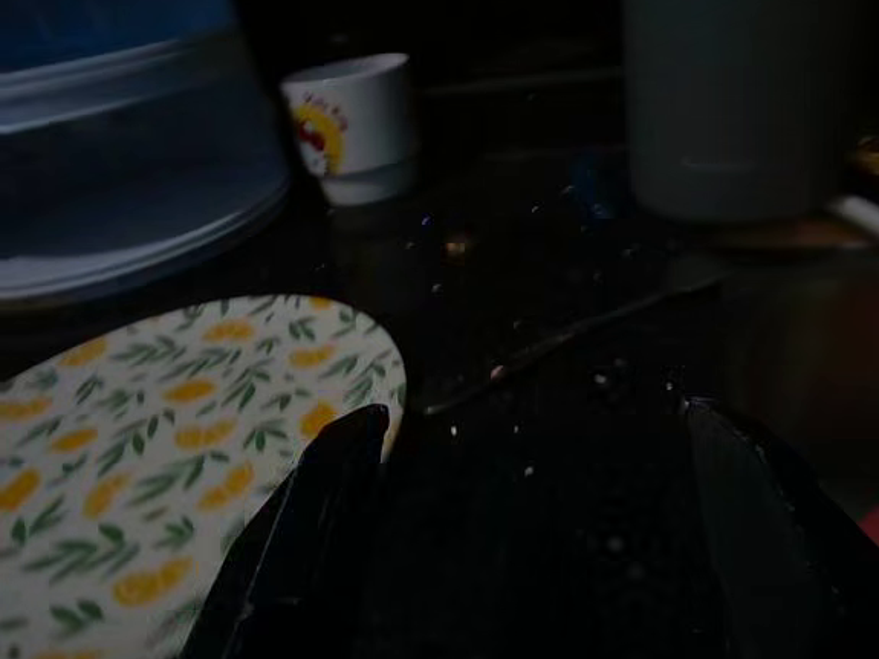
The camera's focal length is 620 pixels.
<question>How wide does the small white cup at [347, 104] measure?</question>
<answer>Approx. 7.7 cm.</answer>
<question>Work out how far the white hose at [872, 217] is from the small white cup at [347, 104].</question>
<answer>Approx. 30.3 cm.</answer>
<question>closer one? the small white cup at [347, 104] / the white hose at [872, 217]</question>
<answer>The white hose.</answer>
